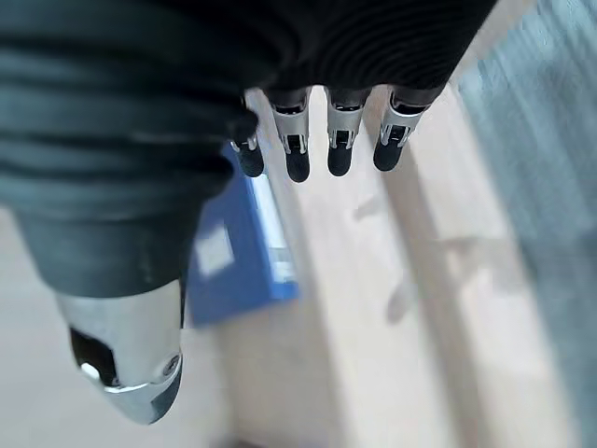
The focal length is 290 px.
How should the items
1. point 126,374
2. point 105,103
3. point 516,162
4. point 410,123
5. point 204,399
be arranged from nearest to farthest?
point 105,103 < point 126,374 < point 410,123 < point 204,399 < point 516,162

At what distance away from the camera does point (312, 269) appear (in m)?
0.344

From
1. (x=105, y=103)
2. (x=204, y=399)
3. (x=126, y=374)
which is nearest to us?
(x=105, y=103)

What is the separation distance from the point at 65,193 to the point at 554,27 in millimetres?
761

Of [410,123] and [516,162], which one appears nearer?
[410,123]

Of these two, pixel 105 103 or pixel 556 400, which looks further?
pixel 556 400

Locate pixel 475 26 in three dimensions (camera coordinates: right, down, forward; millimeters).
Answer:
(49, -54, 75)

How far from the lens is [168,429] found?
38.6 centimetres

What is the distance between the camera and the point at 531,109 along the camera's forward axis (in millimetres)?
534

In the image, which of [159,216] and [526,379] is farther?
[526,379]

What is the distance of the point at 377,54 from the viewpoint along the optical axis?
0.251 feet

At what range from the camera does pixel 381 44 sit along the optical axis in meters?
0.073

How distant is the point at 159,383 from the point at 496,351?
2.122 feet

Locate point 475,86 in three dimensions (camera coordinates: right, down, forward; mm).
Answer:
(366, -292, 568)

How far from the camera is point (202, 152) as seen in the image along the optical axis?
0.053 meters

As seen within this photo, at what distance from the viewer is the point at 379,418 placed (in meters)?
0.301

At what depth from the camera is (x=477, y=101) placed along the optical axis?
1.856 feet

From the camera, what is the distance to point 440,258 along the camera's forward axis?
594 mm

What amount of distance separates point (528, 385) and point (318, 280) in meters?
0.467

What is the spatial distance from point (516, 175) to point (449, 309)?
0.926 feet

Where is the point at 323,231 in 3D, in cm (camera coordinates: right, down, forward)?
(4.4, -0.9, 33.1)

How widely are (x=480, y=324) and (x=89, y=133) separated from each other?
26.40 inches

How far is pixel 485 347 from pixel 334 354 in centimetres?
39.3
